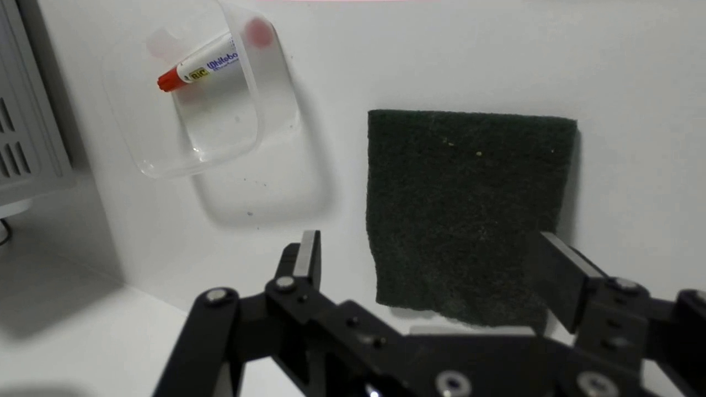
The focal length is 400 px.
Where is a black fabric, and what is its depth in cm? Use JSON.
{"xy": [469, 169], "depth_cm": 23.7}
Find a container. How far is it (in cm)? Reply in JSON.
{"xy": [192, 127], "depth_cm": 38.0}
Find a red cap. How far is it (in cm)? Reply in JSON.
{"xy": [170, 81], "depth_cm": 35.1}
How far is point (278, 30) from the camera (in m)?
0.290
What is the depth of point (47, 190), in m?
0.488
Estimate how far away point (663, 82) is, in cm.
18.9
